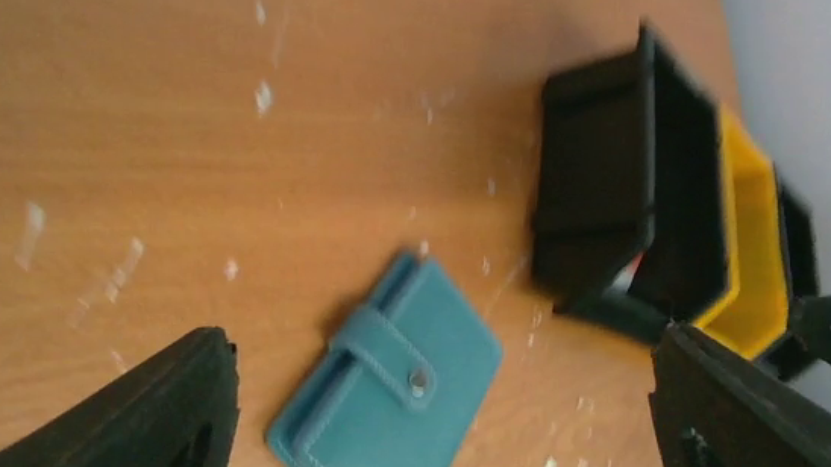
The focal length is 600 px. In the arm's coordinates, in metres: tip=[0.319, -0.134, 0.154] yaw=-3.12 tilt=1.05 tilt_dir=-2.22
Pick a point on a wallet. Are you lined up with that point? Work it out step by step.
Wallet: at (372, 429)
Where the gripper would land if it went straight down: (114, 350)
Gap right in the image ≈ 0.094 m
Gap up in the image ≈ -0.029 m
Image right, in the arm's axes = (cos(yaw), sin(yaw)) = (cos(-3.12), sin(-3.12)) = (-1.000, -0.022)
Image up, in the arm's axes = (-sin(yaw), cos(yaw)) = (0.022, -1.000)
Move = gap right · image right + gap up · image up = 0.094 · (-1.000, -0.022) + (-0.029) · (0.022, -1.000) = (-0.095, 0.027) m
New position = tip + move = (0.319, -0.134) + (-0.095, 0.027) = (0.224, -0.107) m
Length of the move = √((-0.095)² + 0.027²) = 0.099 m
Lined up (within 0.02 m)? 0.099 ≥ 0.02, so no
